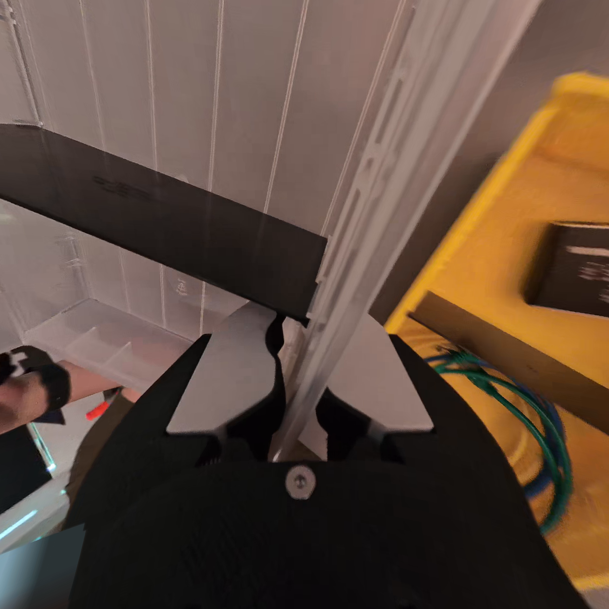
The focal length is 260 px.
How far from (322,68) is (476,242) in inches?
7.51

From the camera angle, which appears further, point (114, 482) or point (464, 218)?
point (464, 218)

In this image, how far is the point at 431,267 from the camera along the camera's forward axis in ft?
0.54

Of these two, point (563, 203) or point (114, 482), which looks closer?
point (114, 482)

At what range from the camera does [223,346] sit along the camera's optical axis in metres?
0.09

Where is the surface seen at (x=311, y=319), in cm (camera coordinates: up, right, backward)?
(-0.5, 0.2, -8.2)

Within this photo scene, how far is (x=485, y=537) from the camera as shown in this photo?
4.3cm

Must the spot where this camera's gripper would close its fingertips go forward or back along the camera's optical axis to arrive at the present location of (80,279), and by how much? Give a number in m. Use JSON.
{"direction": "forward", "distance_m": 0.065}

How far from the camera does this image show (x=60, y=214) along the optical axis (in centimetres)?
9.4

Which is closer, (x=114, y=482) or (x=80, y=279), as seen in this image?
(x=114, y=482)

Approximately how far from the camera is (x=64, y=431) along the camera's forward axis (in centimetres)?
295.1

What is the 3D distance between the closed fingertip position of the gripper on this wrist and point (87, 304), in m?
0.20

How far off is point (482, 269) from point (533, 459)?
198 mm

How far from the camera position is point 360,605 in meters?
0.04

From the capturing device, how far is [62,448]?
301.8cm

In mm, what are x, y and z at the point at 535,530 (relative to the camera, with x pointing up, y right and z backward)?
(-42, 43, -47)

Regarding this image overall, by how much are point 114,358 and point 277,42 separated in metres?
0.23

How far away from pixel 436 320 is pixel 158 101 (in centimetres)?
26.4

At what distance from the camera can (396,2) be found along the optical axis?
10.1 cm

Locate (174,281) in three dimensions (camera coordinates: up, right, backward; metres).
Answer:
(0.017, -0.097, -0.191)

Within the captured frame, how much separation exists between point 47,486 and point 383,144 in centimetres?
474.9

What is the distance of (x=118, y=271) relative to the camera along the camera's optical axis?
0.20m

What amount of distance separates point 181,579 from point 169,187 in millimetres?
166

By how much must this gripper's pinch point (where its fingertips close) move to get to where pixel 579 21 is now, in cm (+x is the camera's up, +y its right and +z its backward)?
(17.1, 17.5, -1.6)

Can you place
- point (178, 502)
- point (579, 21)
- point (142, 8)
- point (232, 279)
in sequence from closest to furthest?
point (178, 502), point (232, 279), point (142, 8), point (579, 21)

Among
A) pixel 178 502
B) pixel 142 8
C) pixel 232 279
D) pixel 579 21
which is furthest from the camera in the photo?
pixel 579 21

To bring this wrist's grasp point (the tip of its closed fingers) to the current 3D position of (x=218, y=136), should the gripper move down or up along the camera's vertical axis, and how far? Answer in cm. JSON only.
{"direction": "up", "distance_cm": 8.9}
